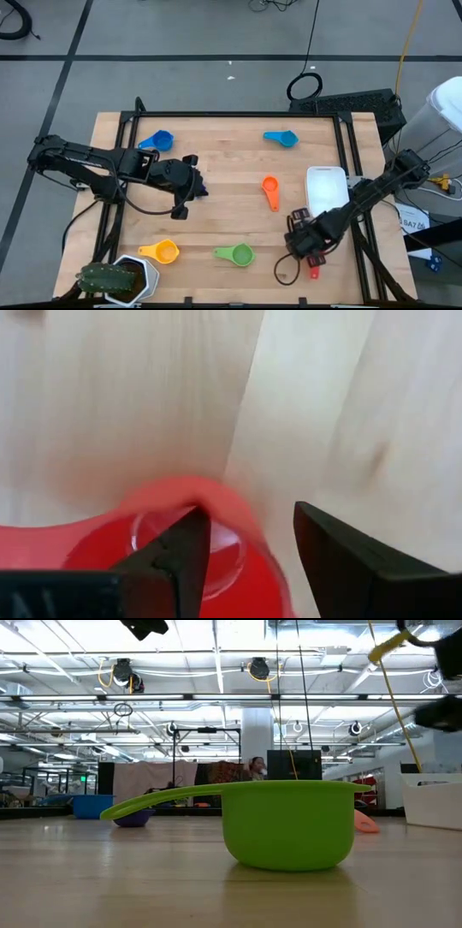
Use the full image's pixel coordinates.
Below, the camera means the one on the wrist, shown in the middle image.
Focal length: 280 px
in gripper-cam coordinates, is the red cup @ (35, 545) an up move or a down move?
down
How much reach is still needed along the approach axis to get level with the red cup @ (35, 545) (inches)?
1.1 in
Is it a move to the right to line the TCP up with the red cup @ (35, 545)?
nope
